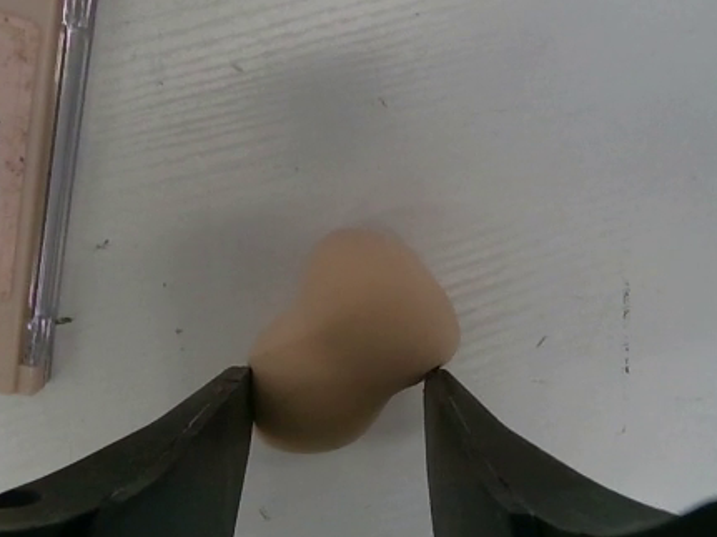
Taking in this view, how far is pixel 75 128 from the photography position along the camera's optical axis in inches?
5.73

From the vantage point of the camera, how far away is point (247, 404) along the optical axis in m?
0.142

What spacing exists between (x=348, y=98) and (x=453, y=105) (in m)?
0.024

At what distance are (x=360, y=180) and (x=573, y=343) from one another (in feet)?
0.230

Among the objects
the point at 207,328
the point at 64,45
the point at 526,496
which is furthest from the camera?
the point at 207,328

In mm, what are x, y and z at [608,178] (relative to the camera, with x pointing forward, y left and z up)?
(159, -61, 22)

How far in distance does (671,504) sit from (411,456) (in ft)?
0.259

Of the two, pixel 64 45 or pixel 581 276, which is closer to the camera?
pixel 64 45

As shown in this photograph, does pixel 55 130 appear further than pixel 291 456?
No

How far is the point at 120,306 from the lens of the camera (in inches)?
6.25

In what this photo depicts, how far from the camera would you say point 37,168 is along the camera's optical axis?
14.2 cm

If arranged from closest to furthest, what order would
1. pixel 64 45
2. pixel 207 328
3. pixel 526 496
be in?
pixel 526 496 → pixel 64 45 → pixel 207 328

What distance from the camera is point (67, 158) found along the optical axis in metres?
0.146

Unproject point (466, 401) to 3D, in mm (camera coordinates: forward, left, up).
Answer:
(119, -20, -25)

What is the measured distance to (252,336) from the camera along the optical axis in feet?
0.534

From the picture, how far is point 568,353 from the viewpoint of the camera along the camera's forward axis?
16.9cm

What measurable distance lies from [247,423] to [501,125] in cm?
9.0

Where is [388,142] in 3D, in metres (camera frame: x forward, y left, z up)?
(0.154, -0.007, 0.029)

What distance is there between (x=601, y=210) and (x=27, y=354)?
5.61 inches

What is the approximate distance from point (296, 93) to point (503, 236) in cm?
6.0

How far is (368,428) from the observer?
6.28 inches

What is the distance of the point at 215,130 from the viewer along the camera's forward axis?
0.151 meters

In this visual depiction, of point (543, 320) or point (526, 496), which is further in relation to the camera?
point (543, 320)
